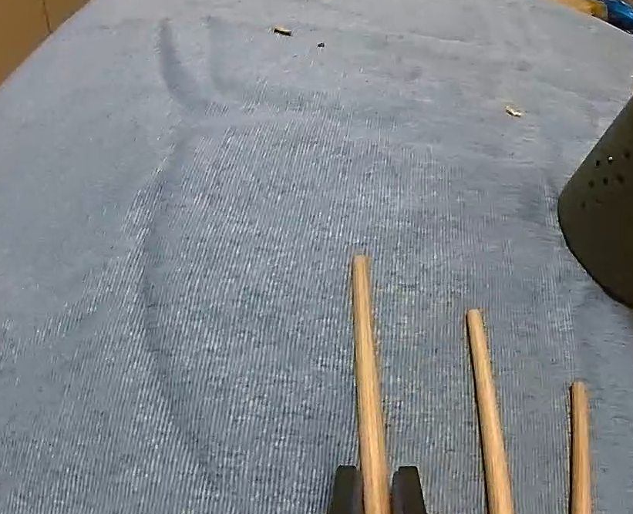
how far away is pixel (543, 335) from pixel (24, 434)
[centimetres]
Answer:
17.5 centimeters
pixel (543, 335) or pixel (267, 15) nearer to camera
Answer:
pixel (543, 335)
Give the depth of pixel (362, 250) relative to the camera. [centimetres]
Answer:
16.6 centimeters
I want the one farther from the camera, pixel (445, 339) or pixel (553, 170).
Answer:
pixel (553, 170)
Compute the depth of pixel (135, 251) in camera coordinates. [centimetres]
Answer:
15.8 centimeters
What's the depth of pixel (24, 434) in this frame, in centimetres?
Answer:
11.6 centimeters
